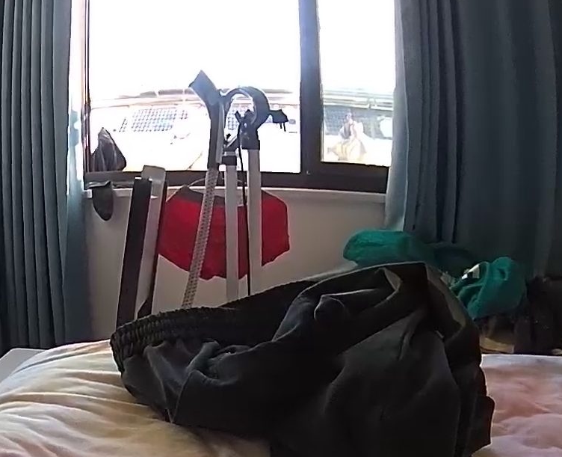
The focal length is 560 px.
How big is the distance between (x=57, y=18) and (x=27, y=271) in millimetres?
917

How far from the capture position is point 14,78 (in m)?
1.75

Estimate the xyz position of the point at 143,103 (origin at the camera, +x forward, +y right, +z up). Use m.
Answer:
(2.035, -0.494, 0.486)

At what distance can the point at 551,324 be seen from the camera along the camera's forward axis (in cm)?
143.0

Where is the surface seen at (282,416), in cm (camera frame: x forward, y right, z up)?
(53.4, 0.5, -18.5)

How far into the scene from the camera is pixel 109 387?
2.032 ft

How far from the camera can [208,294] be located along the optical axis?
62.93 inches

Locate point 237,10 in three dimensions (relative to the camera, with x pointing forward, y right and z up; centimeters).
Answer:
(201.7, -12.9, 84.1)

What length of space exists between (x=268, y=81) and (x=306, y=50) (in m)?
0.19

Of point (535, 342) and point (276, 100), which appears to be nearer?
point (535, 342)

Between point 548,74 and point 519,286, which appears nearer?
point 519,286

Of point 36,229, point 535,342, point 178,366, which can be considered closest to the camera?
point 178,366

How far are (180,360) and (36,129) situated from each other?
1471mm

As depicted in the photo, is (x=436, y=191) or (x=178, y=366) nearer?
(x=178, y=366)

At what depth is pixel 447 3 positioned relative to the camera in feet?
5.85

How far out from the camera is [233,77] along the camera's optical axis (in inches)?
80.27

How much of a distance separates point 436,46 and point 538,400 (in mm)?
1395

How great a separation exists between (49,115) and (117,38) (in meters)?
0.46

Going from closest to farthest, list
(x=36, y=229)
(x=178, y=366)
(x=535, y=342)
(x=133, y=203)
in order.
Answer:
1. (x=178, y=366)
2. (x=133, y=203)
3. (x=535, y=342)
4. (x=36, y=229)

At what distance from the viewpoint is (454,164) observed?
1.83 metres

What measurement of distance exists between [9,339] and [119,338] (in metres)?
1.42

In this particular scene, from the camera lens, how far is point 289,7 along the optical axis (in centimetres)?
201.5

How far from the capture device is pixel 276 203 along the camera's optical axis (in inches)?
62.52
